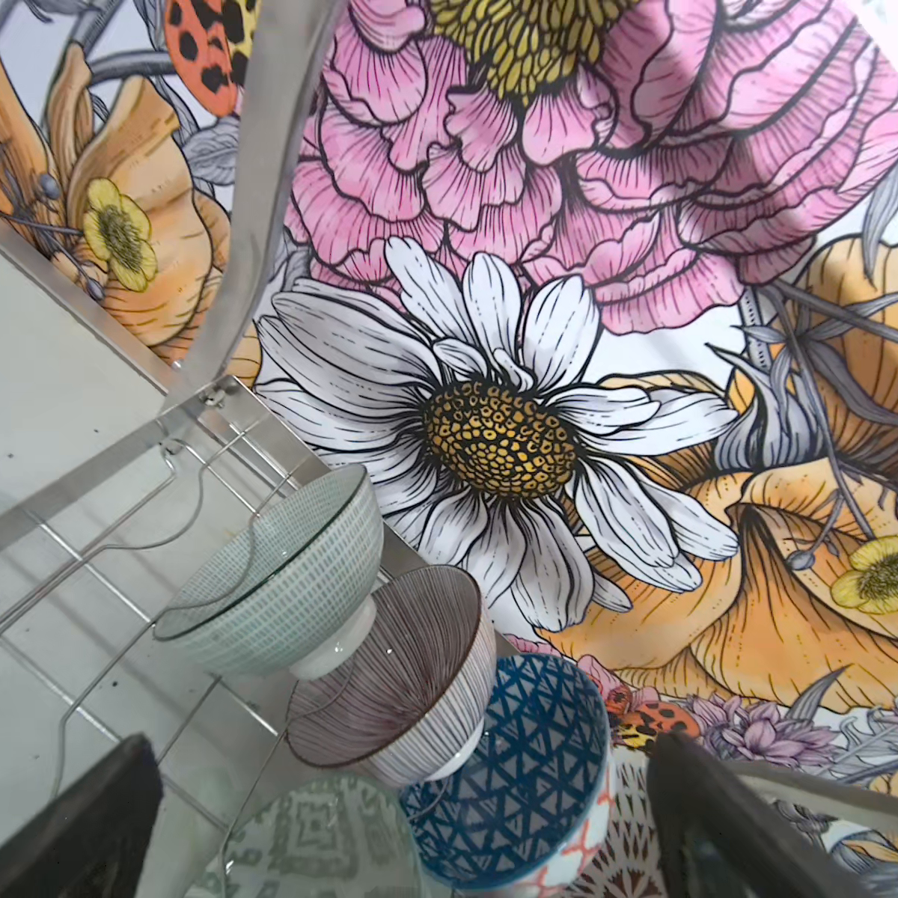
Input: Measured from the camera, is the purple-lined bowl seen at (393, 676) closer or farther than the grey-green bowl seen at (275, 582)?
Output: farther
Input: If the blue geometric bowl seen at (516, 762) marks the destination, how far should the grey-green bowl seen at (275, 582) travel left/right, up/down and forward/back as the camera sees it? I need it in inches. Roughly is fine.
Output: right 4; down 5; forward 4
